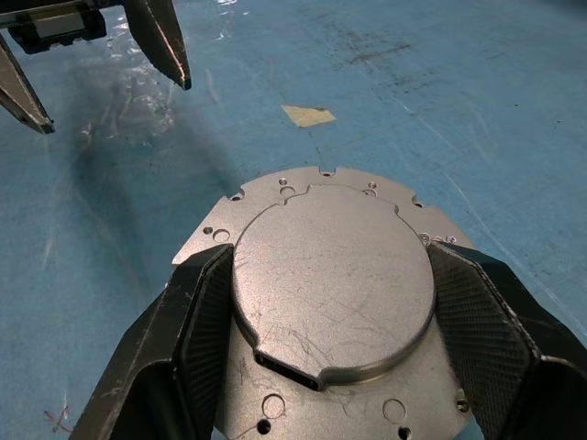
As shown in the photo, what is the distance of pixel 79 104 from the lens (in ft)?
0.792

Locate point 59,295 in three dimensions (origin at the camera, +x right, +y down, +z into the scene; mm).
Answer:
(-92, 30, 145)

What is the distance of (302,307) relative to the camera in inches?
3.42

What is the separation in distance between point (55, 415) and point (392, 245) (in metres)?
0.119

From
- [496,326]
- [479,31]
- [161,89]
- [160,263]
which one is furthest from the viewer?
[479,31]

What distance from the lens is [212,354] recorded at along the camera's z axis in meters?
0.076

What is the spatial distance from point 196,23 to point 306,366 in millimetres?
328

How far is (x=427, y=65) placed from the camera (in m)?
0.256

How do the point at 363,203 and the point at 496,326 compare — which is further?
the point at 363,203

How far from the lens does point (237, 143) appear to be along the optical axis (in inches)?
8.11

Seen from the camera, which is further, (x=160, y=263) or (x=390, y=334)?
(x=160, y=263)

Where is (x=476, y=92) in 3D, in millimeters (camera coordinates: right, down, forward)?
(121, -83, 230)

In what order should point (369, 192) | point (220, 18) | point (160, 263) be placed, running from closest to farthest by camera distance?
point (369, 192)
point (160, 263)
point (220, 18)

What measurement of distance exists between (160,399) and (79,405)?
7.9 cm

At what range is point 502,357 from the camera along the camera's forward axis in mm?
67

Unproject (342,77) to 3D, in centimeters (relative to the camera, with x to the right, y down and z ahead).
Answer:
(3.8, -9.9, 25.0)

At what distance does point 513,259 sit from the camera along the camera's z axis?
0.148m

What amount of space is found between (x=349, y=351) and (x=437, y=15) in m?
0.332

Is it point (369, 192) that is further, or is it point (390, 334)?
point (369, 192)

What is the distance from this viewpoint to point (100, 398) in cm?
5.5

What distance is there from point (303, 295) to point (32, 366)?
10.6 cm

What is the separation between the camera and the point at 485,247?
0.153 m

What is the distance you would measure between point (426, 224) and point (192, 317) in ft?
0.251
